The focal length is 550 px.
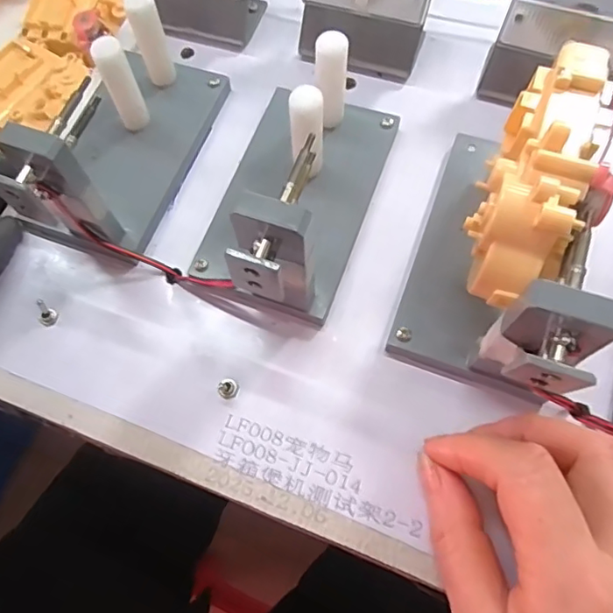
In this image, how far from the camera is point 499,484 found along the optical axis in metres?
0.19

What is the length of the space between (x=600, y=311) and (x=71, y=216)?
8.12 inches

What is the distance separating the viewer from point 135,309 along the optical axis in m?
0.26

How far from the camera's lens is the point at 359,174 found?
0.906ft

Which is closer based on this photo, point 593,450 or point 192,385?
point 593,450

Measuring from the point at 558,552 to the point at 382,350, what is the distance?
0.10 m

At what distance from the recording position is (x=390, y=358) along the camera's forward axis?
25.3 centimetres

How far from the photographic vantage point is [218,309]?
26.2 cm

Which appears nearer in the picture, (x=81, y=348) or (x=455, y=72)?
(x=81, y=348)

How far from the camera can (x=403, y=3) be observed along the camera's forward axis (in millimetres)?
276

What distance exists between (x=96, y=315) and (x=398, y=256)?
0.494 ft

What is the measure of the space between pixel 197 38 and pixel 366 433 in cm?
24.7

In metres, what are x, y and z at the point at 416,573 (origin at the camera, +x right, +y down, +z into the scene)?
(0.042, 0.104, 0.220)

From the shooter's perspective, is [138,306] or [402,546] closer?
[402,546]

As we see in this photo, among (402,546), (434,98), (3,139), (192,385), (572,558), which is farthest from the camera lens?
(434,98)

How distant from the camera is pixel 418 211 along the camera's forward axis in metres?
0.28

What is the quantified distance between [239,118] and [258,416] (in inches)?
6.56

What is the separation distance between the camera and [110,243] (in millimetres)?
253

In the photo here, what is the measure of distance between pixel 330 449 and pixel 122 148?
0.626ft

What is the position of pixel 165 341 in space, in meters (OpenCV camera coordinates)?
(-0.068, 0.017, 0.257)

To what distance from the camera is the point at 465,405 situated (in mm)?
244

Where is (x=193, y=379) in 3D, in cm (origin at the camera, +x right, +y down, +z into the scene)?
(-5.3, 3.3, 24.8)

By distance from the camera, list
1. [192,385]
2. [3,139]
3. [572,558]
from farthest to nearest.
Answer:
1. [192,385]
2. [3,139]
3. [572,558]
